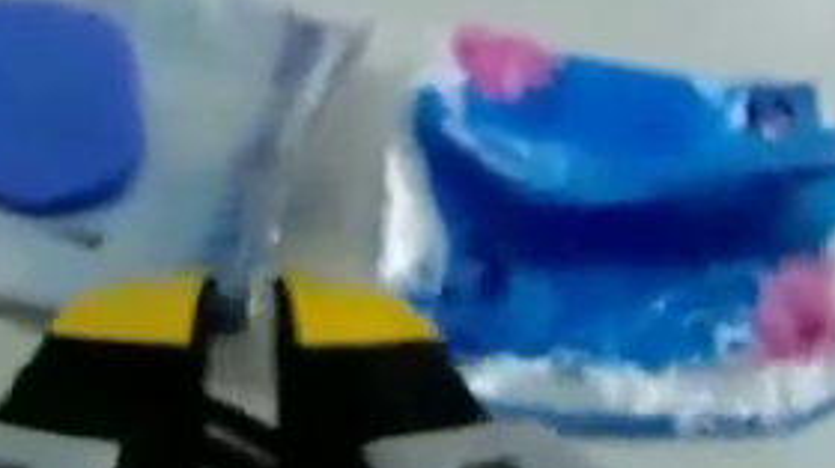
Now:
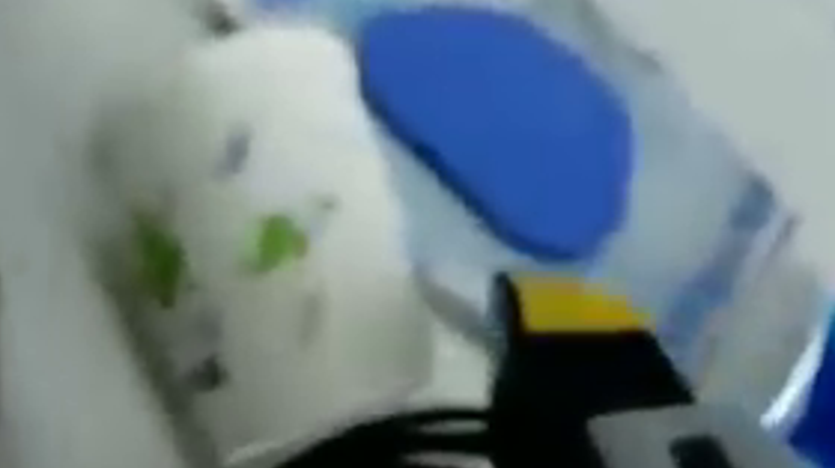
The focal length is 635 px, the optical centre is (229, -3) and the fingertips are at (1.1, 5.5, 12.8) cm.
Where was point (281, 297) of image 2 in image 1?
out of view
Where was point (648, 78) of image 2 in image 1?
out of view
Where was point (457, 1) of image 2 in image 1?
out of view
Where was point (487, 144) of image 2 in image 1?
out of view
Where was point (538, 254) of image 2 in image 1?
[59, 211]
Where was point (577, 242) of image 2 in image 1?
[90, 181]
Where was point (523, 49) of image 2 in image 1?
[11, 23]
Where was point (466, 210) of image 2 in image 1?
out of view
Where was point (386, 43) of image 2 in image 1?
out of view
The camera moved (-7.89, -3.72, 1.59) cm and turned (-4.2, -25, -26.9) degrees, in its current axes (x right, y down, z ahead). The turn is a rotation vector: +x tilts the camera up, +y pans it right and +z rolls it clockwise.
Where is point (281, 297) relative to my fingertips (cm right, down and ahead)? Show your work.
Match in image 1: out of view, so can't triangulate
Depth by eye: about 10.3 cm
Right of the camera: about 0.9 cm
Down from the camera: about 5.3 cm
From the fingertips = (right, down, depth) - fingertips = (0.9, 5.3, 10.3) - (1.1, 5.5, 12.8) = (-0.2, -0.2, -2.5) cm
Between the fingers? yes
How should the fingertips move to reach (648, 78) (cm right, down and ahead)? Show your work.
Match in image 1: out of view, so can't triangulate
Depth by eye: about 18.8 cm
Right of the camera: about 14.8 cm
Down from the camera: about 2.9 cm
From the fingertips = (right, down, depth) - fingertips = (14.8, 2.9, 18.8) - (1.1, 5.5, 12.8) = (13.7, -2.6, 6.0) cm
Between the fingers? no
